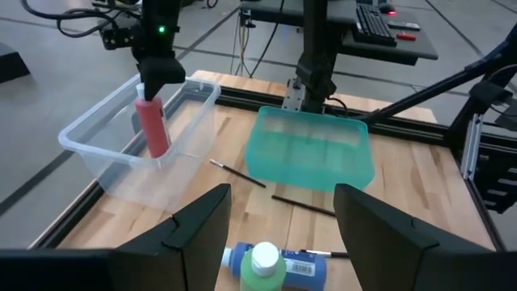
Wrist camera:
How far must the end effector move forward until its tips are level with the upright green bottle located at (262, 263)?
~10.4 centimeters
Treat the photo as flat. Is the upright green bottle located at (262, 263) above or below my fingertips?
below
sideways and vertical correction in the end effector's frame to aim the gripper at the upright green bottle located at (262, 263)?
0.8 centimeters left, 13.7 centimeters down
